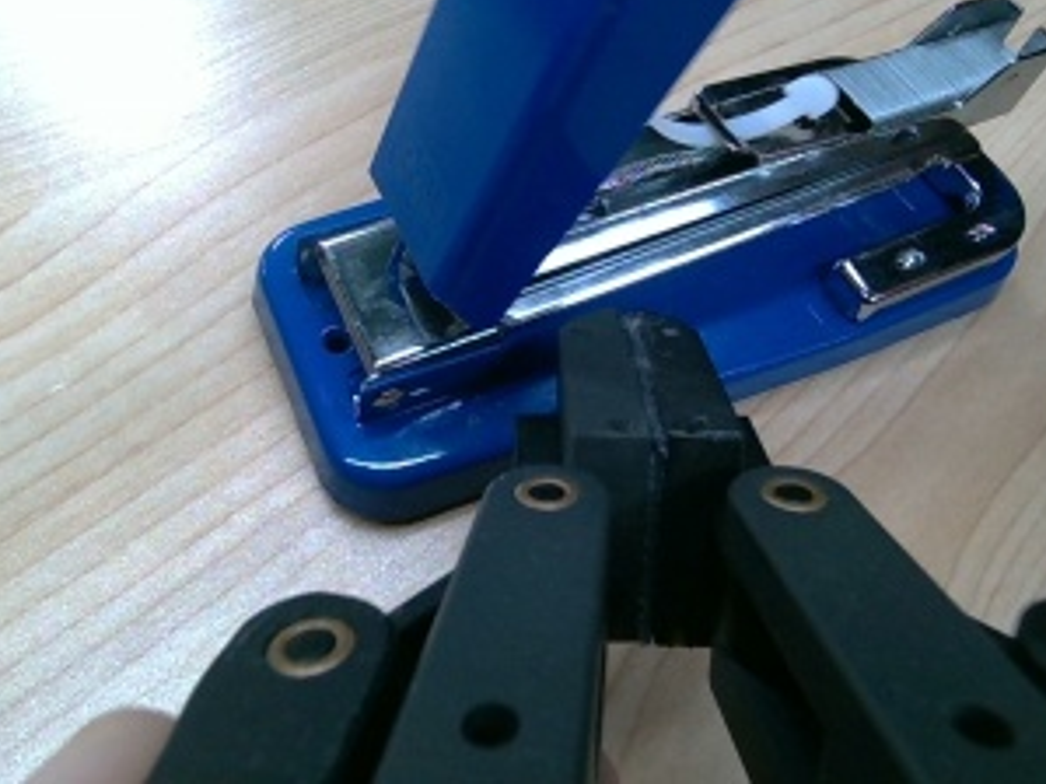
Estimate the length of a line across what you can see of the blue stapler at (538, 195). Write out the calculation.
Actual size ~ 13.3 cm
Edges: (256, 299), (1015, 20)
Size in the image = sqrt((1015 - 256)**2 + (299 - 20)**2) = 809 px
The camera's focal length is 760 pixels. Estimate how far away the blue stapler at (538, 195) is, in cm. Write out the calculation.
Depth = focal length * actual size / size in the image = 760 * 13.3 / 809 = 12.5 cm
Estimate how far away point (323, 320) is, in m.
0.108
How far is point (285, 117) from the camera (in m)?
0.146
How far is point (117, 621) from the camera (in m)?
0.094
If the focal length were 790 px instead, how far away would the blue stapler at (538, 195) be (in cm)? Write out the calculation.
Depth = focal length * actual size / size in the image = 790 * 13.3 / 809 = 13.0 cm
